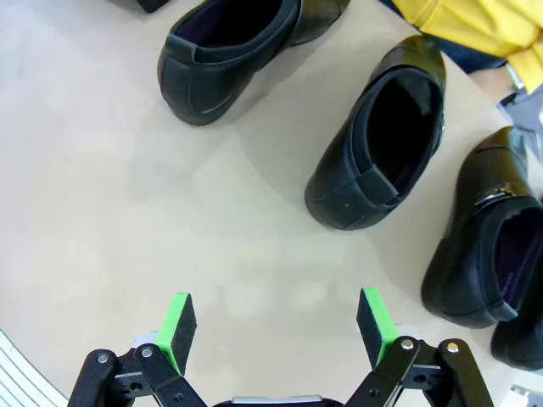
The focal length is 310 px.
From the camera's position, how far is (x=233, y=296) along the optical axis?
9.90 inches

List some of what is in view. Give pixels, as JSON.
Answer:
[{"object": "shoes", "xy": [381, 144]}]

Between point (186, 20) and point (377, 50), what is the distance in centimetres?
23.3

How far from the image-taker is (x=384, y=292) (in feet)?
0.890

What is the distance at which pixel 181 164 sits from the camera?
0.857 ft

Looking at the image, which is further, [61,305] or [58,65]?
[58,65]

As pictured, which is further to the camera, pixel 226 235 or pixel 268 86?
pixel 268 86

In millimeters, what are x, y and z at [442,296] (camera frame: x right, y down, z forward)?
(157, 79, 245)

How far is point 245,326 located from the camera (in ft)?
0.816

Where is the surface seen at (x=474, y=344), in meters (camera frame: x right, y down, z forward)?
(0.237, 0.157, 0.279)

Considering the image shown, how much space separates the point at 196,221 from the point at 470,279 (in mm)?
240

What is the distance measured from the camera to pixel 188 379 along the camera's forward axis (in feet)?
0.770

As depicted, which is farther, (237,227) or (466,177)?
(466,177)

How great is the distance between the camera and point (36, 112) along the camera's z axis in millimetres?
245

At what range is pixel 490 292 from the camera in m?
0.200

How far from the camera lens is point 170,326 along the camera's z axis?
10.9cm

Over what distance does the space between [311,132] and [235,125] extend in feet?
0.236

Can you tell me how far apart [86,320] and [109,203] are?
108mm
